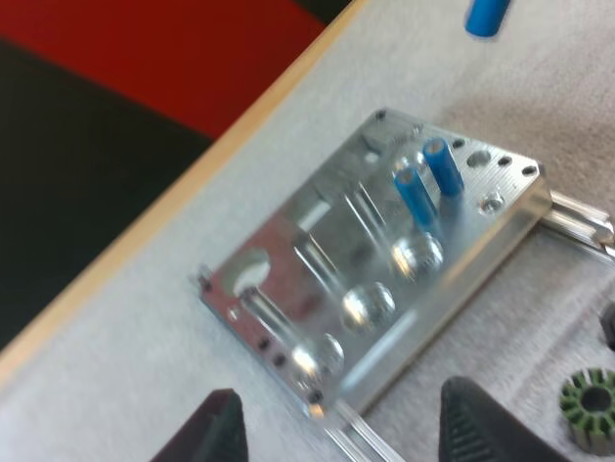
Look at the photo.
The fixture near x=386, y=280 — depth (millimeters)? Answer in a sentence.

The camera is 417 millimeters from the fixture near x=386, y=280.

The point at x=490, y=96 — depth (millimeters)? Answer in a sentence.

The camera is 559 millimeters from the point at x=490, y=96.

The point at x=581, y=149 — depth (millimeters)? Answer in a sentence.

The camera is 476 millimeters from the point at x=581, y=149.

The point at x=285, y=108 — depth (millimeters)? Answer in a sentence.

The camera is 703 millimeters from the point at x=285, y=108.

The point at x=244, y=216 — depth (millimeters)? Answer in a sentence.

The camera is 613 millimeters from the point at x=244, y=216.

